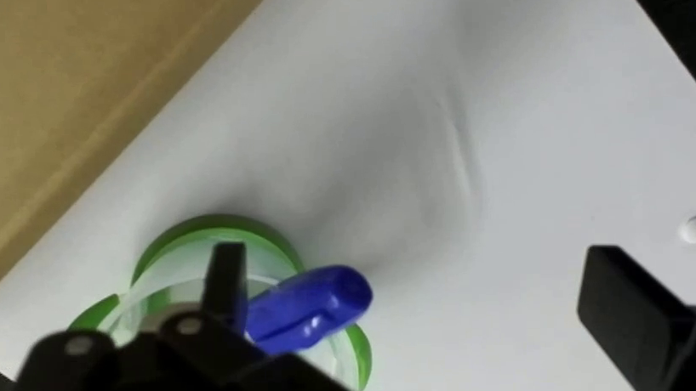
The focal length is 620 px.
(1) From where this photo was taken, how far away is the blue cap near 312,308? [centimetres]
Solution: Depth: 15.9 cm.
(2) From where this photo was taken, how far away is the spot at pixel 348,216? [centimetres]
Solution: Depth: 26.7 cm.
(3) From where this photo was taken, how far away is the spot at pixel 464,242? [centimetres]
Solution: Depth: 28.1 cm.
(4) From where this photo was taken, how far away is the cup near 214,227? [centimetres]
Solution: Depth: 25.5 cm.
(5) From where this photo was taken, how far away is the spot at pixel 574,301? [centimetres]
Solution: Depth: 30.1 cm.
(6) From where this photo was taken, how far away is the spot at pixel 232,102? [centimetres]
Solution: Depth: 24.3 cm.
